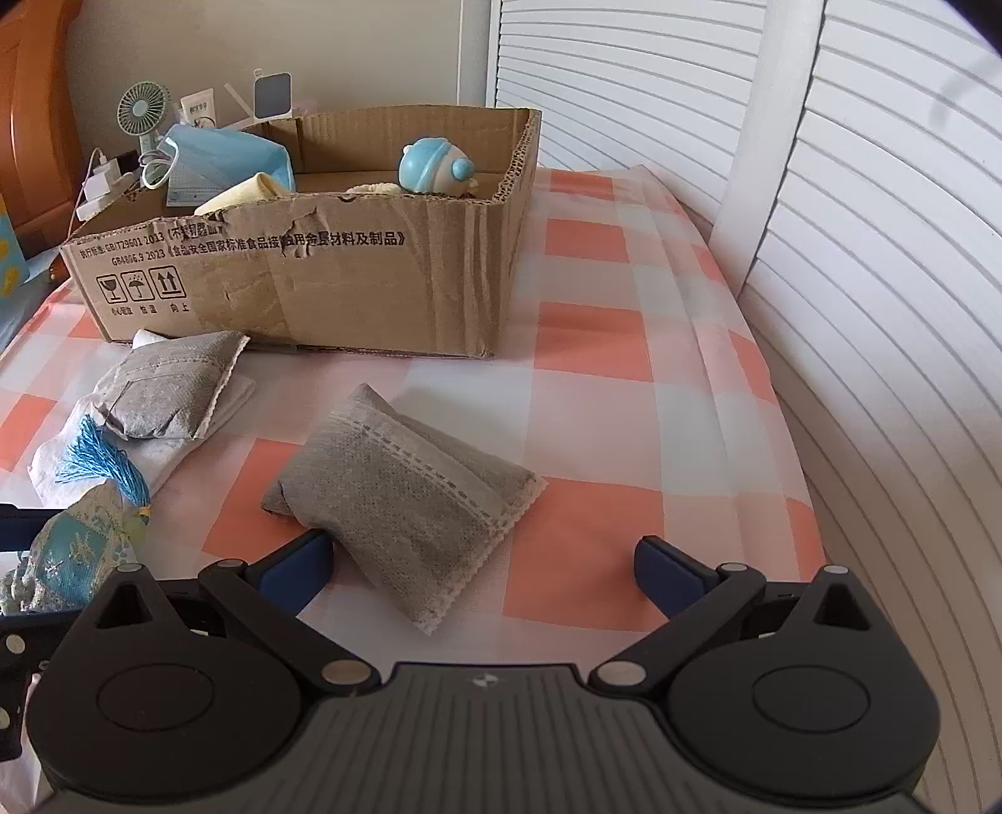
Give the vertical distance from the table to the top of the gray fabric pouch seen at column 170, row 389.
About 24 millimetres.
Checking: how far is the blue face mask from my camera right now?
About 241 millimetres.
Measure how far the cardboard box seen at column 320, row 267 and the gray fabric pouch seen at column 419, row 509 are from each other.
About 108 millimetres.
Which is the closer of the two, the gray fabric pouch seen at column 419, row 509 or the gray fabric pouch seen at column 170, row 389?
The gray fabric pouch seen at column 419, row 509.
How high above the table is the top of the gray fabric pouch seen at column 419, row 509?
About 23 millimetres.
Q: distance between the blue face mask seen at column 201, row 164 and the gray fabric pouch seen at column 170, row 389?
About 191 millimetres.
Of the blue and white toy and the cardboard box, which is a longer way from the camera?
The blue and white toy.
